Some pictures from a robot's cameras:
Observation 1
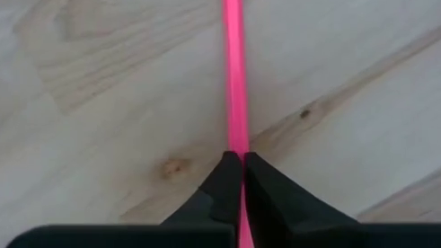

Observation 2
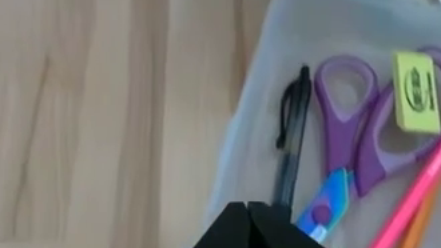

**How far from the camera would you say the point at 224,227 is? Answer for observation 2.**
Roughly 8.8 centimeters.

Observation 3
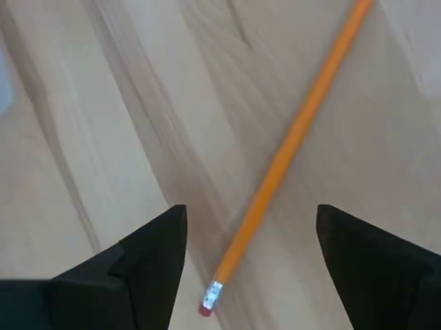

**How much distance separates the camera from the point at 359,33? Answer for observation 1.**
Maybe 10.7 centimeters.

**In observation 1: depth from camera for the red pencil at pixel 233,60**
10.7 centimeters.

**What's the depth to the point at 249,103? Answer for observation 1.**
Roughly 11.2 centimeters from the viewpoint.

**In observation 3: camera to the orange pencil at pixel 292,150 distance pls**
The depth is 14.5 centimeters.

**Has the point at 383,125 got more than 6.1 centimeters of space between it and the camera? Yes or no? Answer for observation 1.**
yes

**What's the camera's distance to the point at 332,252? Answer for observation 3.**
It's 9.3 centimeters away.

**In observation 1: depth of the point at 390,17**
About 10.6 centimeters.

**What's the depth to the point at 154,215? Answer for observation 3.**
Maybe 15.4 centimeters.

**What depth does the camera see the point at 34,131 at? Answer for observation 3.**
Roughly 16.0 centimeters from the viewpoint.

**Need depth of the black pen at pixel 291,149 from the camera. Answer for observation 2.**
That's 22.5 centimeters.

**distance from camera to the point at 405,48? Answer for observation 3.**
14.3 centimeters, roughly.

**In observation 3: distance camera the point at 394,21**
Somewhere near 14.3 centimeters.

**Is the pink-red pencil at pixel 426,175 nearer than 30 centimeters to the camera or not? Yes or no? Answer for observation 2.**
yes

